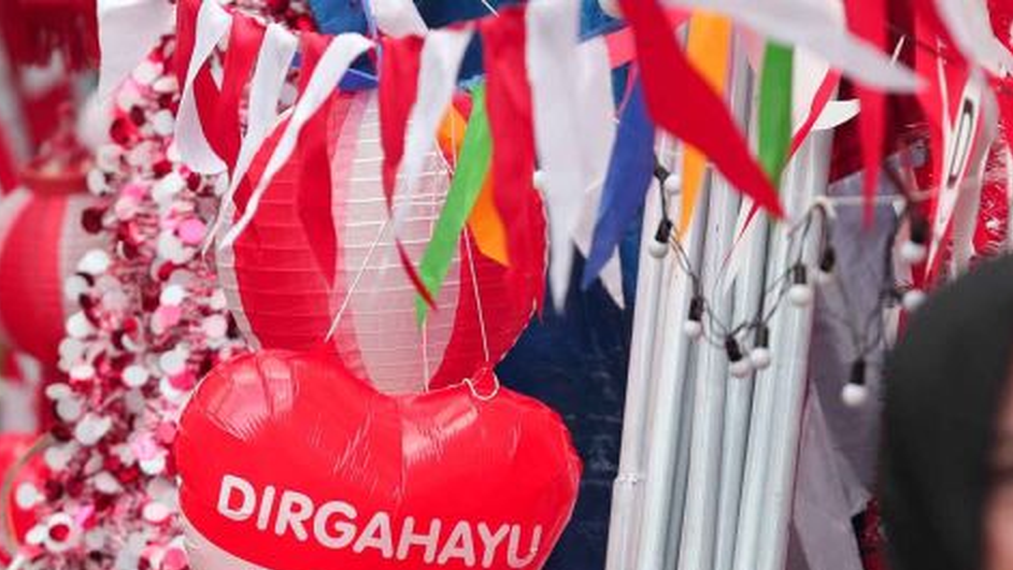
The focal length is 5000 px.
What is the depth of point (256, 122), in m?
5.52
